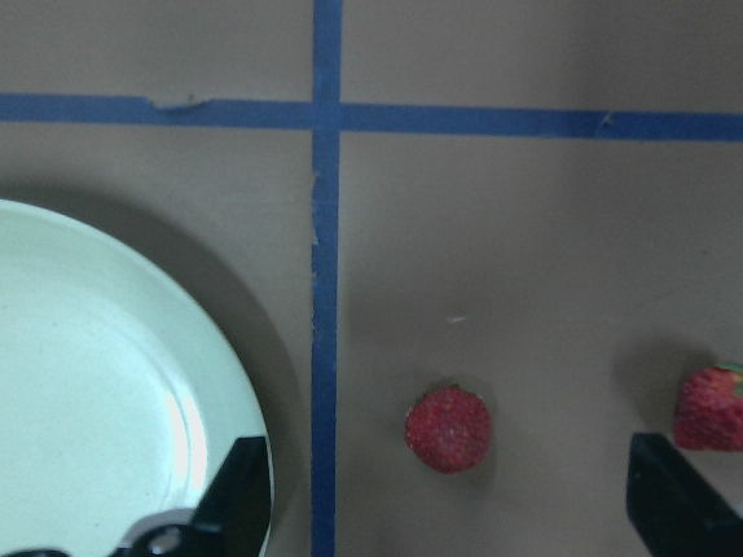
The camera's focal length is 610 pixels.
Depth-wise, along the approach, the red strawberry located at (x=449, y=421) lies in front of the fingers by 0.049 meters.
In the photo, the plate located at (x=118, y=400) is found to the left of the gripper.
The plate located at (x=118, y=400) lies ahead of the gripper tips, along the gripper axis, by 0.067 meters.
The lateral shift required before the jaws line up with the red strawberry located at (x=449, y=421) is 0.003 meters right.
